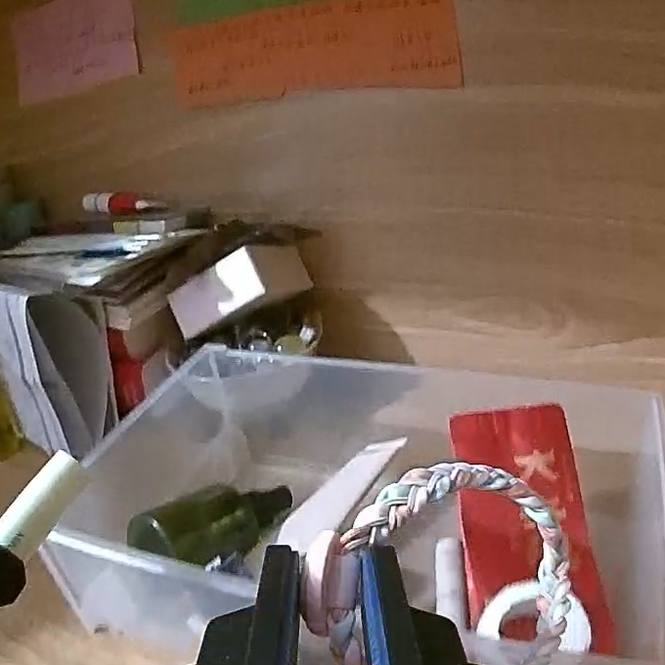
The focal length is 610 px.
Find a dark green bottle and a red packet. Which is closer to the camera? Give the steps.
Dark green bottle: pixel (215, 520), depth ~ 28.7 cm
Red packet: pixel (525, 441), depth ~ 25.6 cm
Comparison: 25.6 < 28.7
Closer: red packet
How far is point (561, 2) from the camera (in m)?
0.261
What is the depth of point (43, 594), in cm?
30.6
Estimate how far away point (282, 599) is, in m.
0.102
